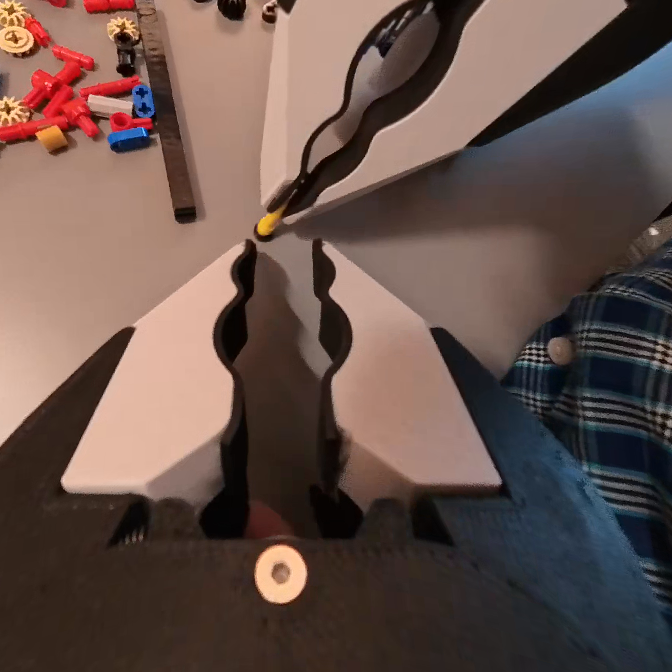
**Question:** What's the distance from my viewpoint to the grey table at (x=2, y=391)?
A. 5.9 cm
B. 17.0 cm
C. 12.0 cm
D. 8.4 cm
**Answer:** C

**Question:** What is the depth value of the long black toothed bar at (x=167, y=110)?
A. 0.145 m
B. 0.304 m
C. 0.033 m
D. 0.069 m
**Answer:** A

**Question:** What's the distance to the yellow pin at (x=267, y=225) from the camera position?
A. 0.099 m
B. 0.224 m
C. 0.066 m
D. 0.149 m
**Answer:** D

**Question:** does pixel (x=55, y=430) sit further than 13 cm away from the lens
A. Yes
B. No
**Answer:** B

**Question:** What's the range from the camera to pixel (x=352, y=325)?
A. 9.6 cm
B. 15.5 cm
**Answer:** A

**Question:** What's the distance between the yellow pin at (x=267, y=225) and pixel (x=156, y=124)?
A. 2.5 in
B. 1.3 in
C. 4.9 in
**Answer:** A

